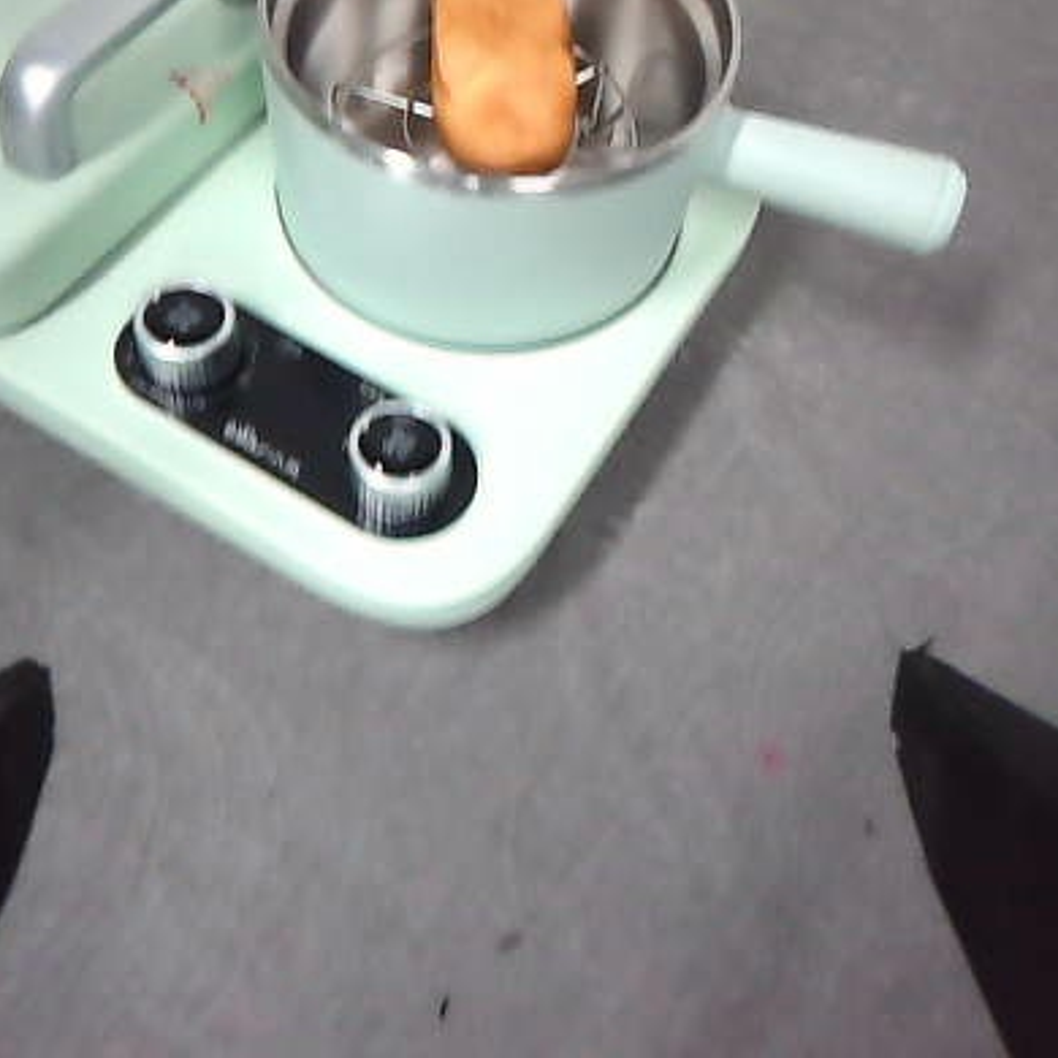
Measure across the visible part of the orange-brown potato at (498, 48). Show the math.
True size ≈ 4.5 cm
Endpoints: (432, 48), (571, 48)
Apparent size = 571 - 432 = 139 px
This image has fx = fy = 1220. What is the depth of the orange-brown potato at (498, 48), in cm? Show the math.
Depth = focal length · true size / apparent size = 1220 · 4.5 / 139 = 39.5 cm
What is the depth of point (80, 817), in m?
0.39
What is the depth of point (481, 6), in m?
0.40
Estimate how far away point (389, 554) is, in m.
0.38
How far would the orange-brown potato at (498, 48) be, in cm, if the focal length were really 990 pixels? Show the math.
Depth = focal length · true size / apparent size = 990 · 4.5 / 139 = 32.1 cm
